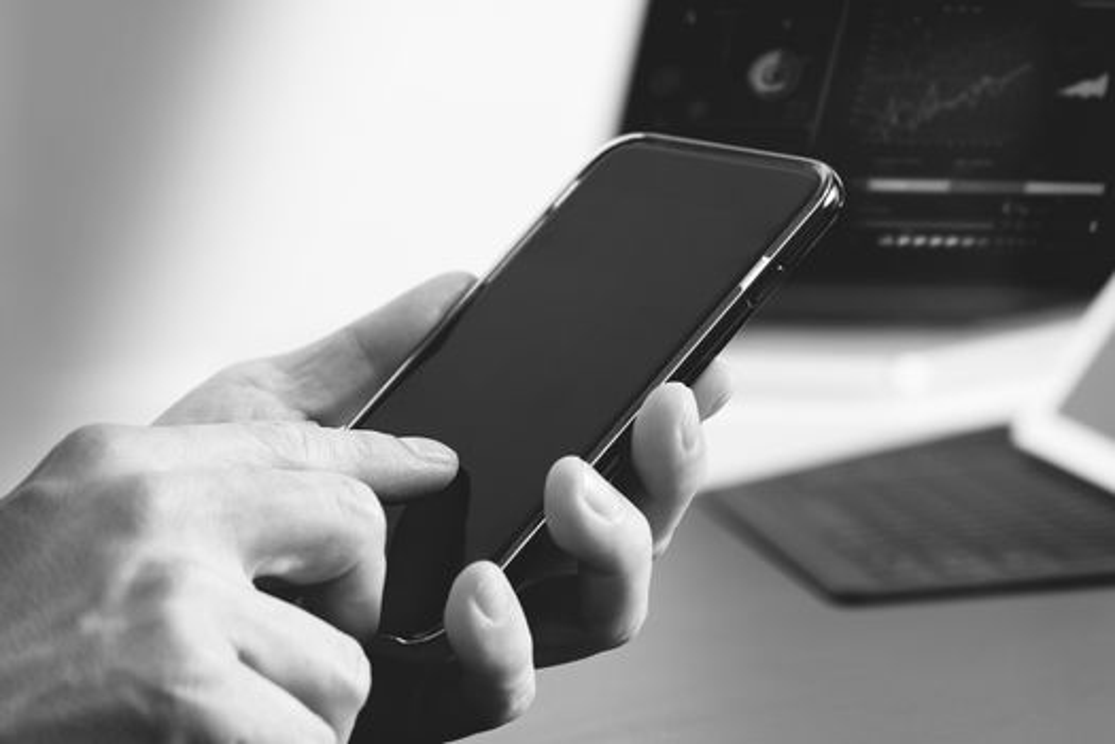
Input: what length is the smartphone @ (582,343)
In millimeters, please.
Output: 132 mm
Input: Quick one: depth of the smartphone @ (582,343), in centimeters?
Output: 45.7 cm
